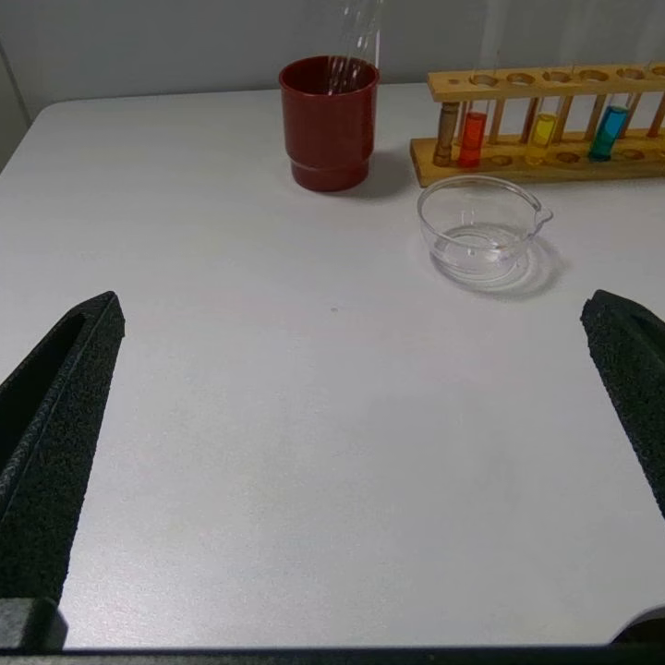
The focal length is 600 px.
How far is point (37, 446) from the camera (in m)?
0.082
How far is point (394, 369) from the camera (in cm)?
37.4
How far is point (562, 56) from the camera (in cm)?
67.0
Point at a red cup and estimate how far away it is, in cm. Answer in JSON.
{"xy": [326, 118], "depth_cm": 46.9}
